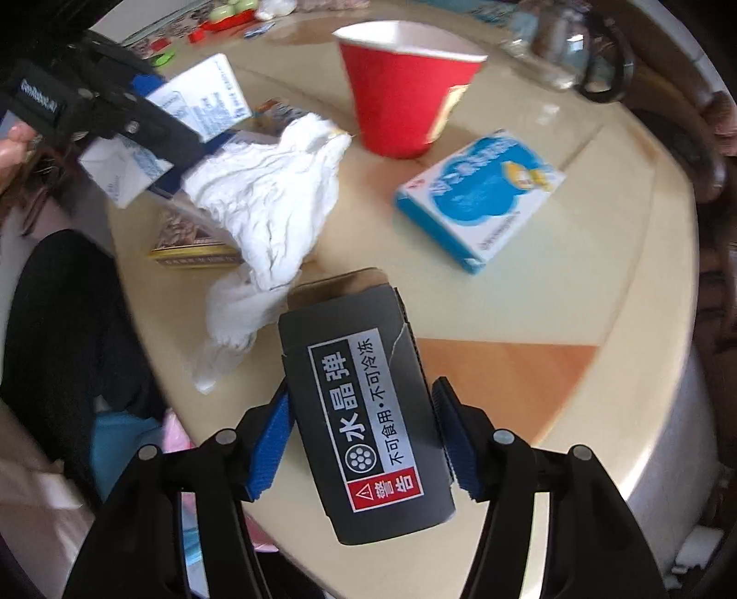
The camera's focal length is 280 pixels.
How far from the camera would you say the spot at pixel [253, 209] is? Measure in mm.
99 mm
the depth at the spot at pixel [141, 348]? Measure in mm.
138 mm
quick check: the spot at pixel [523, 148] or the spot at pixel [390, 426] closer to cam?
the spot at pixel [390, 426]
